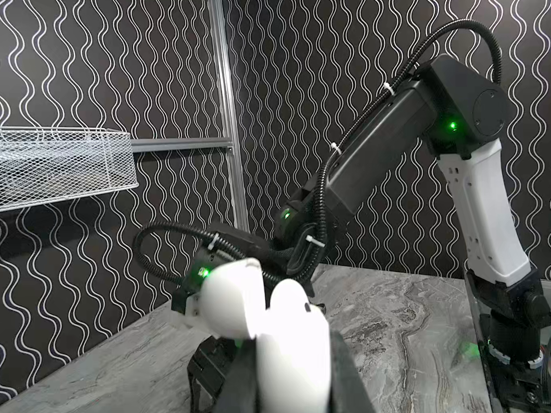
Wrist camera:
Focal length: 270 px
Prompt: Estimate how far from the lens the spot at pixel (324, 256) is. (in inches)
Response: 11.4 inches

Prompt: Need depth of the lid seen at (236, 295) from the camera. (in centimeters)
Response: 7.7 centimeters

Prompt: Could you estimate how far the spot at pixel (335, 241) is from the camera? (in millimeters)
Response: 293 millimeters

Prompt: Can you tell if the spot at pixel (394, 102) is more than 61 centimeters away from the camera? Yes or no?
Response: no

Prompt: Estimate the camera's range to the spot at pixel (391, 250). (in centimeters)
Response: 77.8 centimeters

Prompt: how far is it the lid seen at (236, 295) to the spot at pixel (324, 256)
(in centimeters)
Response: 22.4 centimeters

